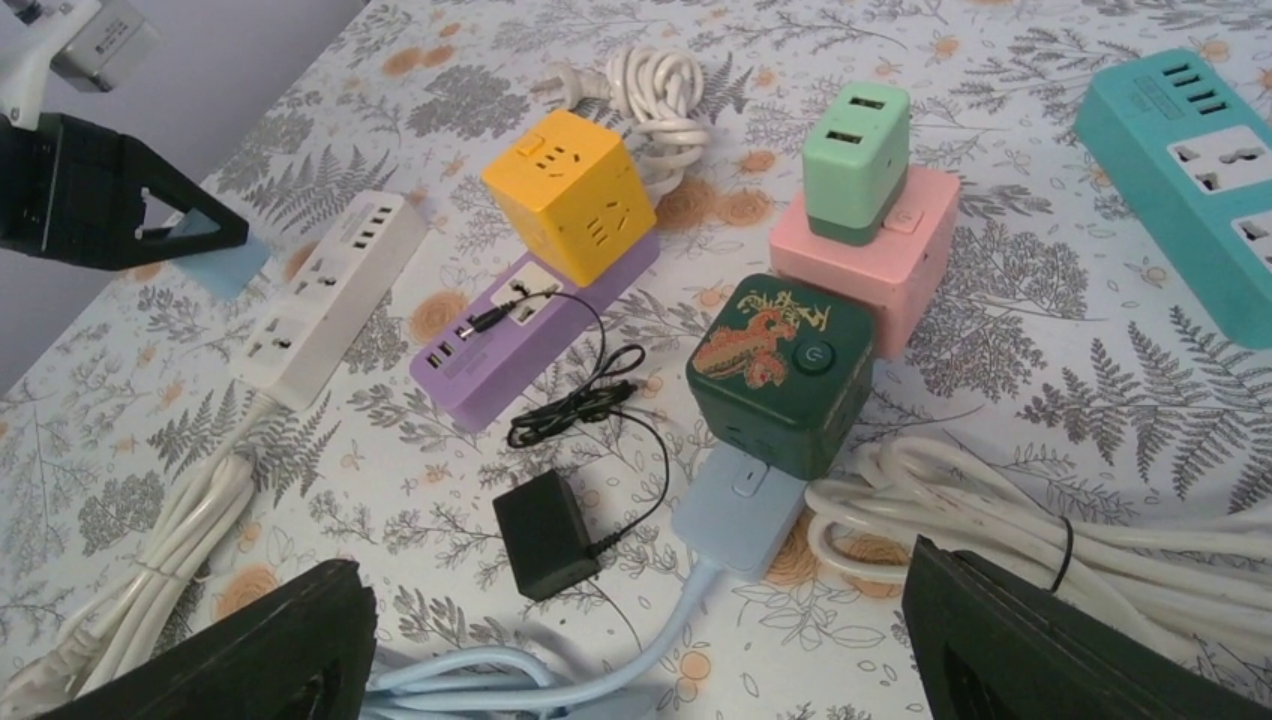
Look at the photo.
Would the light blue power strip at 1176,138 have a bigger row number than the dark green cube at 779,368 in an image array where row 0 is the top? no
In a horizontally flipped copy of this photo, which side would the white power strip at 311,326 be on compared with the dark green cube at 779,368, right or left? right
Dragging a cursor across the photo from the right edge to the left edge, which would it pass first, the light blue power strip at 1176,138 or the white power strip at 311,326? the light blue power strip
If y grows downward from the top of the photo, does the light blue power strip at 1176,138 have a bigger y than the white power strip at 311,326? no
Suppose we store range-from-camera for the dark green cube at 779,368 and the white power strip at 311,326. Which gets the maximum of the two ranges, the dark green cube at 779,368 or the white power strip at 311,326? the white power strip
